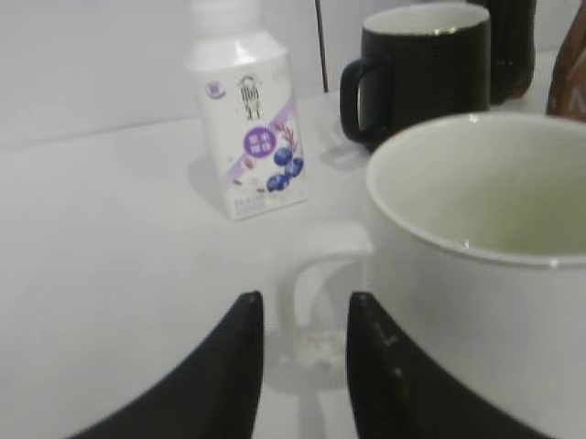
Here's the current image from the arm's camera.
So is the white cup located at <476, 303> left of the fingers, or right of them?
right
